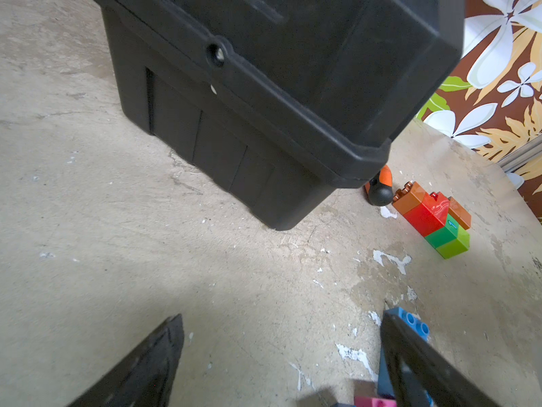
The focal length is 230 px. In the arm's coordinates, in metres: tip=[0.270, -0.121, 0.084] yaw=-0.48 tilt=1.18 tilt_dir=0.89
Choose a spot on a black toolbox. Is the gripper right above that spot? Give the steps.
Black toolbox: pixel (279, 92)
Spot straight below the gripper: (235, 351)
Offset right in the picture ≈ -0.023 m (measured in the arm's xy plane; from this camera angle, the point appears right of the landing spot)
Offset up in the picture ≈ 0.093 m
Picture right, in the arm's axes = (cos(yaw), sin(yaw)) = (cos(-0.48), sin(-0.48)) = (0.887, -0.462)
Picture up, in the arm's axes = (-sin(yaw), cos(yaw)) = (0.462, 0.887)
Move = offset right * picture right + offset up * picture up = -0.023 * (0.887, -0.462) + 0.093 * (0.462, 0.887) = (0.023, 0.093) m
Goal = tip + move = (0.270, -0.121) + (0.023, 0.093) = (0.293, -0.028) m
Distance to move = sqrt(0.023^2 + 0.093^2) = 0.096 m
Lined up (within 0.02 m)? 0.096 >= 0.02, so no
